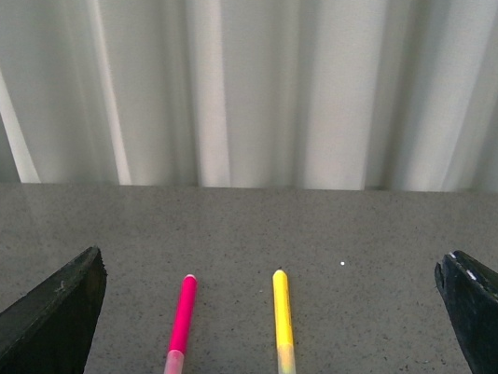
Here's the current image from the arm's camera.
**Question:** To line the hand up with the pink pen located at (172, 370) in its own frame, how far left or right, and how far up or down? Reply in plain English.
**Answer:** The alignment correction needed for the pink pen located at (172, 370) in the end effector's frame is 2.5 inches to the left and 10.2 inches down.

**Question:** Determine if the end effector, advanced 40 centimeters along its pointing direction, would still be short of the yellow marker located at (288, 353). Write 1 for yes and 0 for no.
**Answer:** 0

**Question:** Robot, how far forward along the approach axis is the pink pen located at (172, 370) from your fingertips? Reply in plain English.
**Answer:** Only counting the approach direction, the pink pen located at (172, 370) is forward of the fingertip plane by 5.8 inches.

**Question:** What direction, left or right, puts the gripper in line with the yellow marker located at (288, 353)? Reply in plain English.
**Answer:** The yellow marker located at (288, 353) lies to the gripper's right.

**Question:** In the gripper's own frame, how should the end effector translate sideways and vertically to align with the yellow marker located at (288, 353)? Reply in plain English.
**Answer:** To center the yellow marker located at (288, 353) on the tool axis, the gripper moves 1.6 inches to the right and 10.2 inches down.

